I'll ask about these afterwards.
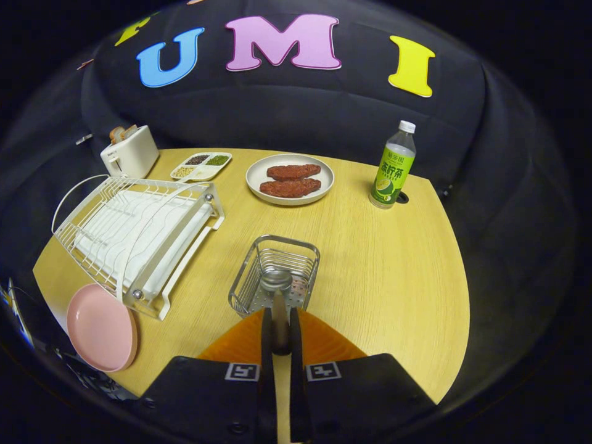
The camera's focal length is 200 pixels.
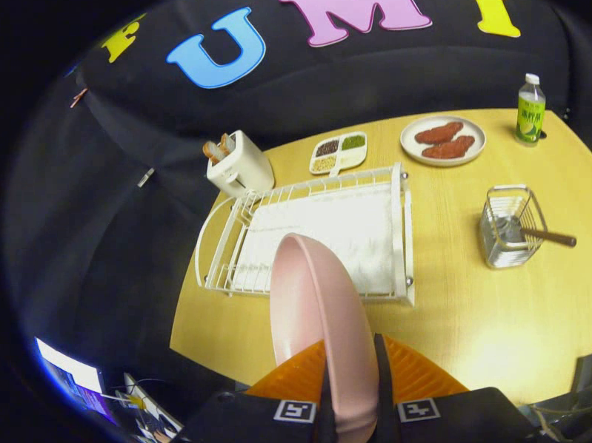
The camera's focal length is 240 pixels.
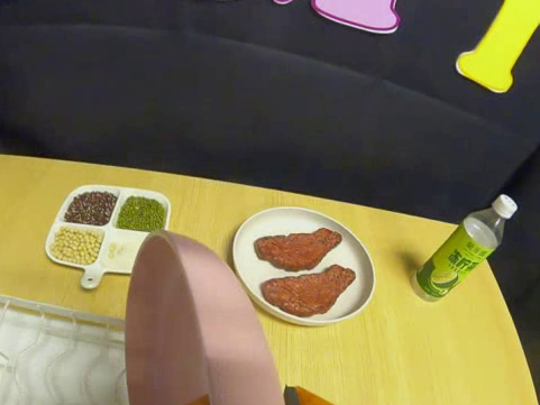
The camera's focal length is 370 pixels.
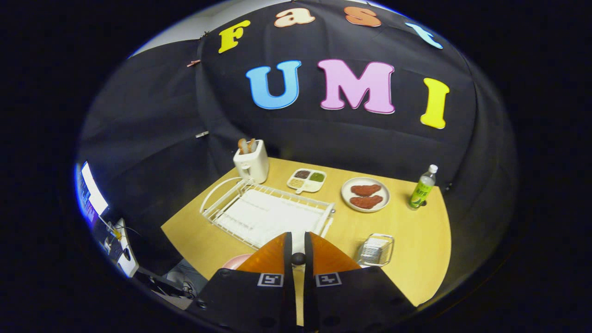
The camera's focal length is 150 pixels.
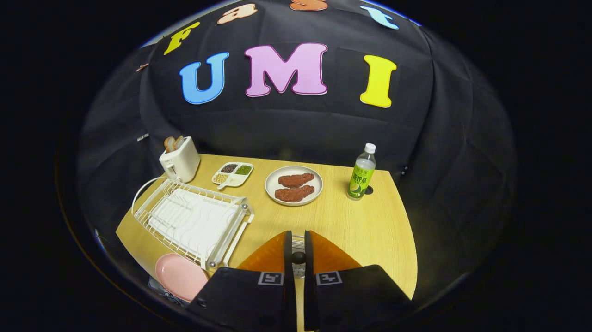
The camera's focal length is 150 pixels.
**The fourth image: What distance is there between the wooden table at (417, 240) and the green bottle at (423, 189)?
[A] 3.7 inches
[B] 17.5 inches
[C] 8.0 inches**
[C] 8.0 inches

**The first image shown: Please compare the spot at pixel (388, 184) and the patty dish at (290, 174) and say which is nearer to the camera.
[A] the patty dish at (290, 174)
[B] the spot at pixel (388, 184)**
[B] the spot at pixel (388, 184)

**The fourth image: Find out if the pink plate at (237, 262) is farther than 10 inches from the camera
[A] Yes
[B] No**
[A] Yes

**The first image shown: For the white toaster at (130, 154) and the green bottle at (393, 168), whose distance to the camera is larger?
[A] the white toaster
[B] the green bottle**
[A] the white toaster

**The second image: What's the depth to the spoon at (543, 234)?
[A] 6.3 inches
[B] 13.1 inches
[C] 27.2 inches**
[A] 6.3 inches

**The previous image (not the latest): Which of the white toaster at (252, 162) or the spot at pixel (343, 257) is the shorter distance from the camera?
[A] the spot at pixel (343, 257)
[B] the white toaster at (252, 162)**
[A] the spot at pixel (343, 257)

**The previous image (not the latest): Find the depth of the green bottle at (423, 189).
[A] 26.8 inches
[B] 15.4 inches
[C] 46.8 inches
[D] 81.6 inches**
[B] 15.4 inches

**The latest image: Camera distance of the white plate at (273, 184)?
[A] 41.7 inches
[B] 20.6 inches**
[B] 20.6 inches

